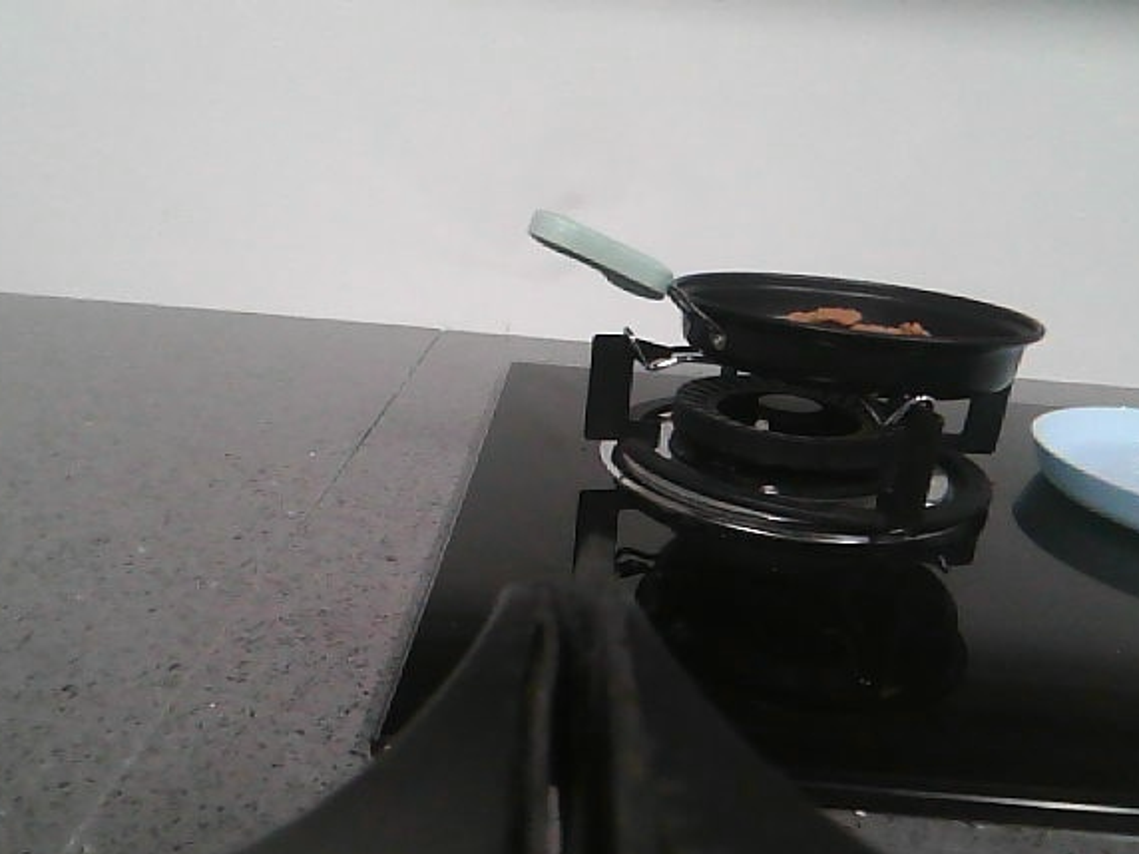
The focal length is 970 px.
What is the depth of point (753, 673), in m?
0.305
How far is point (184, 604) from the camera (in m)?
0.326
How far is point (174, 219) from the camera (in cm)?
71.8
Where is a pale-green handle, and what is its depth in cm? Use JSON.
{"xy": [600, 255], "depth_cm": 38.7}
